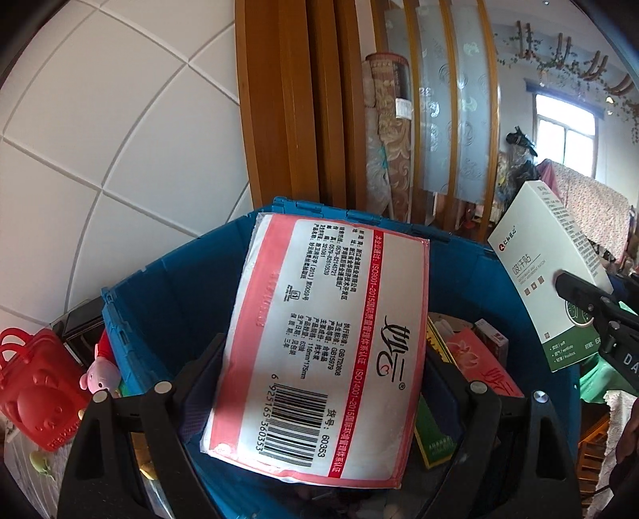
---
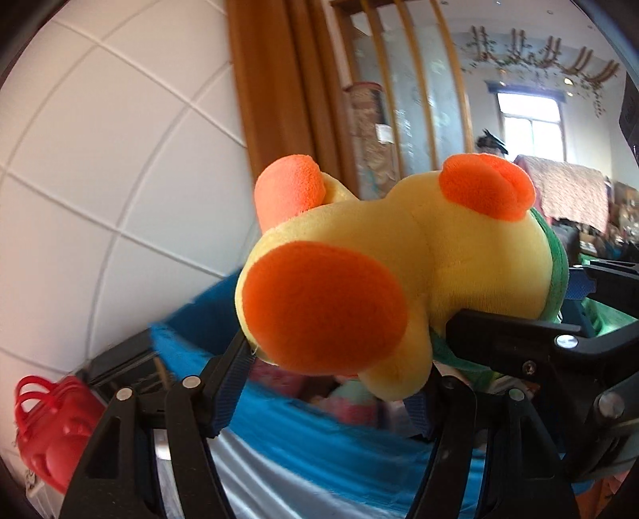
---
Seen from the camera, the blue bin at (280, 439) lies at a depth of 17.1 cm.
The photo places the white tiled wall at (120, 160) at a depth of 42.0 cm.
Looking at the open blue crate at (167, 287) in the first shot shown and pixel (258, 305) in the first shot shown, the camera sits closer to pixel (258, 305) in the first shot shown.
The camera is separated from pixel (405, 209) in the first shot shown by 109.4 cm.
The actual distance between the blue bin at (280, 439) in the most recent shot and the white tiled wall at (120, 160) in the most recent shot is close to 67.3 cm.
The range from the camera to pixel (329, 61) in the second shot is 72.5 cm.
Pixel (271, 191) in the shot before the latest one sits 66.6 cm from the camera.
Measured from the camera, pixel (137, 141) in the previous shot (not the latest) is 42.3 cm away.
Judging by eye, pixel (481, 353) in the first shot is 20.4 cm from the camera.
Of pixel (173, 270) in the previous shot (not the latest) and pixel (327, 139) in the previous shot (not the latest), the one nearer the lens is pixel (173, 270) in the previous shot (not the latest).
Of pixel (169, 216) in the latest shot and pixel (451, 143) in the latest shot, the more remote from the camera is pixel (451, 143) in the latest shot.
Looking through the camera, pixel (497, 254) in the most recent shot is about 6.7 cm away.
